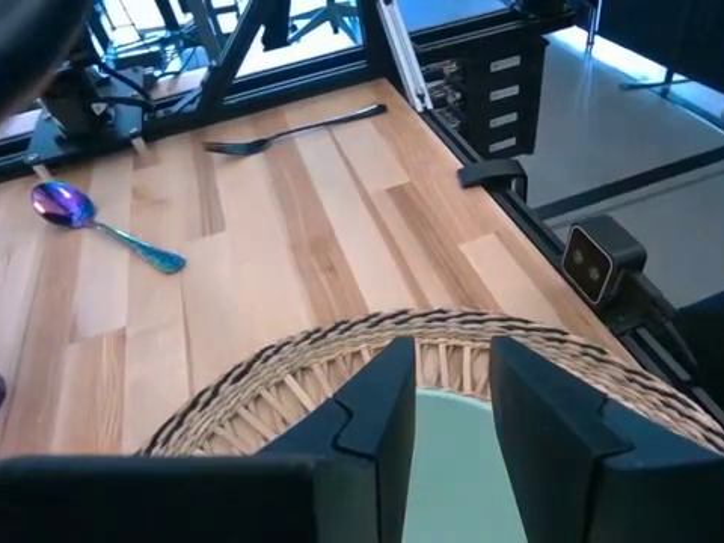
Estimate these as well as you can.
Between the point at (509, 309) and the spoon at (64, 204), the distance is 0.44 metres.
In camera coordinates, the spoon at (64, 204) has a depth of 0.51 metres.
Between the point at (509, 309) and the point at (484, 61), the lens is nearest to the point at (509, 309).
The segment joining the point at (296, 248) and the point at (638, 195) has a length of 1.60 metres.
